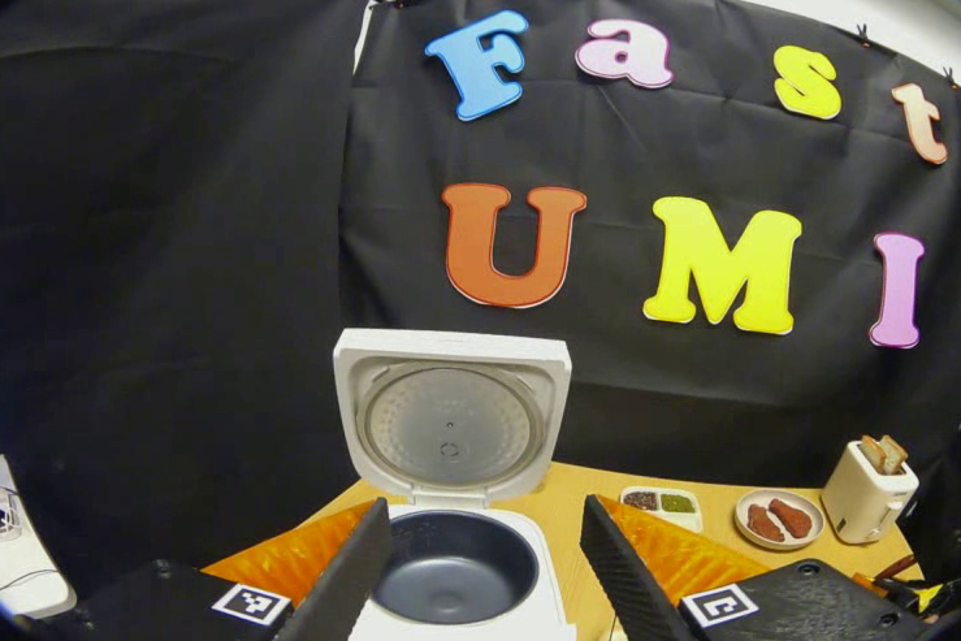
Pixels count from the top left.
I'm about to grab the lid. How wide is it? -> 23.9 centimetres
